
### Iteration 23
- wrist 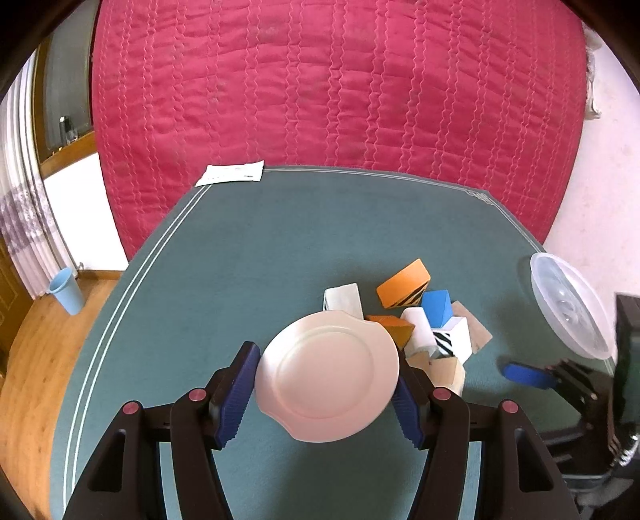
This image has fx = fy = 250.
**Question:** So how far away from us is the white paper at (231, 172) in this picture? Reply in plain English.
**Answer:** Measured from the camera, the white paper at (231, 172) is 48.8 cm away.


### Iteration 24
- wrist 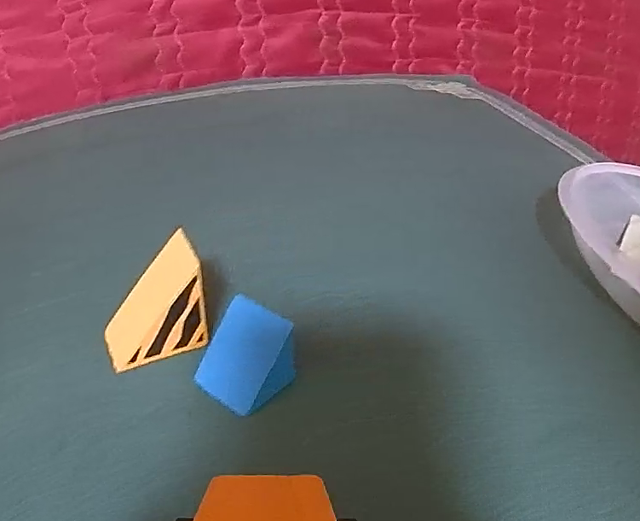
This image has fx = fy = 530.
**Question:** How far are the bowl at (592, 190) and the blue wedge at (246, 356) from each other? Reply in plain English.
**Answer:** Straight-line distance, the bowl at (592, 190) to the blue wedge at (246, 356): 26.2 cm.


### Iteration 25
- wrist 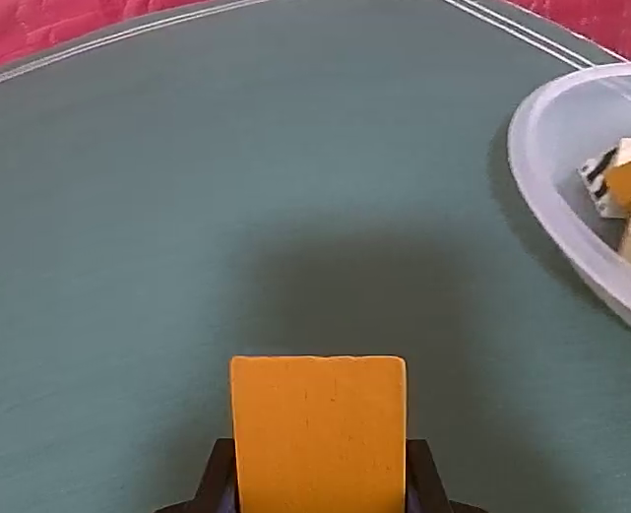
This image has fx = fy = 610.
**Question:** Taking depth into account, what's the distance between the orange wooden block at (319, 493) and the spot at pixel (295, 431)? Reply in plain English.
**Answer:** The 3D distance between the orange wooden block at (319, 493) and the spot at pixel (295, 431) comes to 1.2 cm.

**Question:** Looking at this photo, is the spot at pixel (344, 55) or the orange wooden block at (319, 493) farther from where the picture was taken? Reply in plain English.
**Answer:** Of the spot at pixel (344, 55) and the orange wooden block at (319, 493), the camera is farther from the spot at pixel (344, 55).


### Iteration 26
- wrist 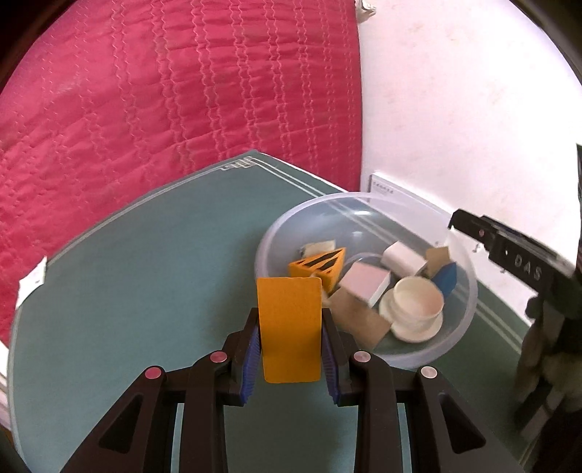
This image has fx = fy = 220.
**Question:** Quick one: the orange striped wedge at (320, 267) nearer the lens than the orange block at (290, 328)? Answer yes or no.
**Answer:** no

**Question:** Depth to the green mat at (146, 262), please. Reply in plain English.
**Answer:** The camera sees the green mat at (146, 262) at a depth of 26.2 cm.

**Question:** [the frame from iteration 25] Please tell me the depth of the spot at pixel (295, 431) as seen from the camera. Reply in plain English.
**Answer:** The camera is separated from the spot at pixel (295, 431) by 9.9 cm.

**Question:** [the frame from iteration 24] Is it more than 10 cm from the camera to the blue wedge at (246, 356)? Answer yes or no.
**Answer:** yes

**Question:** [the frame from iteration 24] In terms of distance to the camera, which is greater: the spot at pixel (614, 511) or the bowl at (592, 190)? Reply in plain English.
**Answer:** Of the pair the spot at pixel (614, 511) and the bowl at (592, 190), the one farther out is the bowl at (592, 190).

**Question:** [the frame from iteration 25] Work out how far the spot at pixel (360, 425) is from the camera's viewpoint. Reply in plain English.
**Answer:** The image puts the spot at pixel (360, 425) at a depth of 9.9 cm.

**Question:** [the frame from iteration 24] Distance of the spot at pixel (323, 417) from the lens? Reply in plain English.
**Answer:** The distance from the camera to the spot at pixel (323, 417) comes out to 18.3 cm.

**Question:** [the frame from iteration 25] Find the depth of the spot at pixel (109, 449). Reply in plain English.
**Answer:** Measured from the camera, the spot at pixel (109, 449) is 17.8 cm away.

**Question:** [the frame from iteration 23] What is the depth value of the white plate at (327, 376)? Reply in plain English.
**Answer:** The estimated depth of the white plate at (327, 376) from the camera is 9.9 cm.

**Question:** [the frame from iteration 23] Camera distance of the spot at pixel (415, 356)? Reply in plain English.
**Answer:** From the lens, the spot at pixel (415, 356) is about 18.1 cm away.

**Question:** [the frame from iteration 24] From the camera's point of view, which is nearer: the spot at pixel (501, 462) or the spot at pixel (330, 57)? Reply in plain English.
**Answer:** Of the spot at pixel (501, 462) and the spot at pixel (330, 57), the shallower in depth is the spot at pixel (501, 462).

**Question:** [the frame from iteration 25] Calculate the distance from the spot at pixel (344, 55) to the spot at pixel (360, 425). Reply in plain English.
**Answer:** The distance separating the spot at pixel (344, 55) and the spot at pixel (360, 425) is roughly 33.1 cm.

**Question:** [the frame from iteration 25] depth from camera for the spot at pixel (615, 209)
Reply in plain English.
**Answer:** The z-distance from the camera to the spot at pixel (615, 209) is 22.8 cm.

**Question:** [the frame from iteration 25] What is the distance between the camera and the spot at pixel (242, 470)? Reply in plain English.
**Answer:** The camera sees the spot at pixel (242, 470) at a depth of 10.0 cm.

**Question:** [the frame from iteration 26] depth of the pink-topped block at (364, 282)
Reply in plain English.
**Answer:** The distance from the camera to the pink-topped block at (364, 282) is 18.1 cm.

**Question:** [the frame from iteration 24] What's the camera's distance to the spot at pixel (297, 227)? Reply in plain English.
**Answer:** The z-distance from the camera to the spot at pixel (297, 227) is 29.6 cm.

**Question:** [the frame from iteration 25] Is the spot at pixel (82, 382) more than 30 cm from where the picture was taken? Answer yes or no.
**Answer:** no

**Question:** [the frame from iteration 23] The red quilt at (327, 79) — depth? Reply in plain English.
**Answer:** In camera coordinates, the red quilt at (327, 79) has a depth of 43.3 cm.

